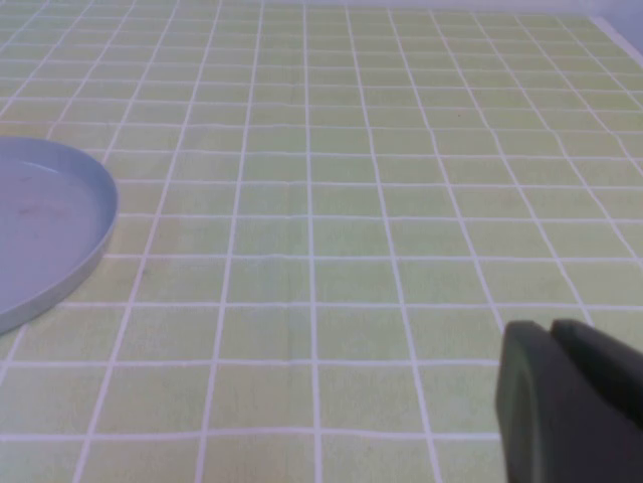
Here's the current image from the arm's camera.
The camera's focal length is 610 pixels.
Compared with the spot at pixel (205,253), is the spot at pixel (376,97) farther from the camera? yes
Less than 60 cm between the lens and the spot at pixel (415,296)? yes
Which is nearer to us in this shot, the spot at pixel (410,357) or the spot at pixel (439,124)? the spot at pixel (410,357)
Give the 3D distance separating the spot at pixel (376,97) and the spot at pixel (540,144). approx. 15.0 cm
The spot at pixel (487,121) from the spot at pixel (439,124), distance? approx. 4.4 cm
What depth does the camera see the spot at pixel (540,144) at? approx. 50.0 cm
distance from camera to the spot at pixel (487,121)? approx. 52.9 cm
